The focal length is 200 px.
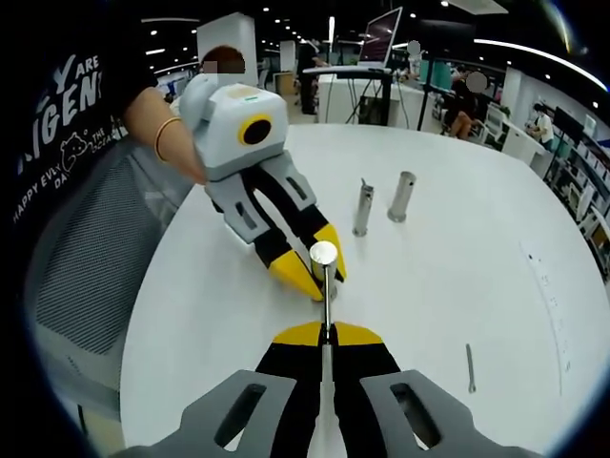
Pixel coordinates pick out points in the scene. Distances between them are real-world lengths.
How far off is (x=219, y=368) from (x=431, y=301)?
8.36 inches

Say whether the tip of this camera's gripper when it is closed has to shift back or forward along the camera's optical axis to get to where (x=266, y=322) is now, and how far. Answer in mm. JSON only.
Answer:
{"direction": "forward", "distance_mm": 41}

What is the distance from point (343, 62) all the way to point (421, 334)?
15.708 feet

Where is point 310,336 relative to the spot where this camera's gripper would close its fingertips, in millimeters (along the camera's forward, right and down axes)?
(-36, -8, -11)

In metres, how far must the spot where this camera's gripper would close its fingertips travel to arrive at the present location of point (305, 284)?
0.034

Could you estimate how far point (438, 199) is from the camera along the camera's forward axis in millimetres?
284

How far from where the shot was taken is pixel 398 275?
197mm

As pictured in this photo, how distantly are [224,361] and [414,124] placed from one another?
85.02 inches

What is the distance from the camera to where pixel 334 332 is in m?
0.103

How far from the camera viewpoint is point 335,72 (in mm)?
439

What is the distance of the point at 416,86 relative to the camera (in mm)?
1390

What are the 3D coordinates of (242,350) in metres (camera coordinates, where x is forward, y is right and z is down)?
(0.147, -0.066, 0.104)

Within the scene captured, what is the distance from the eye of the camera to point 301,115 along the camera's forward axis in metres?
3.034

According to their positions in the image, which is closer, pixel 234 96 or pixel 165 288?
pixel 234 96

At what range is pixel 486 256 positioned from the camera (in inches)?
8.05

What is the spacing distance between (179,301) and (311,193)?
183 millimetres

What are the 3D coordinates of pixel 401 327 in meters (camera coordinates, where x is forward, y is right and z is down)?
(0.159, 0.077, 0.087)

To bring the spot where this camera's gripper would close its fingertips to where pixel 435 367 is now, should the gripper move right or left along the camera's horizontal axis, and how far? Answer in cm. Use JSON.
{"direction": "right", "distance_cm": 10.1}

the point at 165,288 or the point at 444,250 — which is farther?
the point at 444,250

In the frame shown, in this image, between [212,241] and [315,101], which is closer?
[212,241]

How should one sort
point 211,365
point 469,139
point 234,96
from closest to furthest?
point 234,96
point 211,365
point 469,139

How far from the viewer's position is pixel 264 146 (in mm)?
148

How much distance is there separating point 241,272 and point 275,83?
534.9 centimetres

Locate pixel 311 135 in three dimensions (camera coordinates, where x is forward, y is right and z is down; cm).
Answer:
(45.2, -1.6, -23.5)

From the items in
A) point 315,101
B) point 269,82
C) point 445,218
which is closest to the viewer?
point 445,218

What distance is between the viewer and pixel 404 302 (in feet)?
0.576

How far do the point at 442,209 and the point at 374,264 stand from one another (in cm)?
16.2
